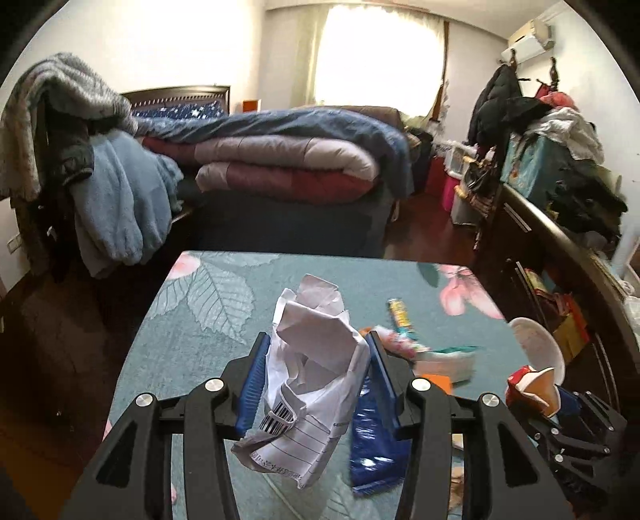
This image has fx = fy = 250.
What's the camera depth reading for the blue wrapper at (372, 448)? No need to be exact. About 17 centimeters from the camera.
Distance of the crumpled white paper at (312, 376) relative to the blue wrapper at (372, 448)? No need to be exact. Somewhere around 14 centimeters.
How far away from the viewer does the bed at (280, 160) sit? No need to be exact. Its depth is about 59 centimeters.
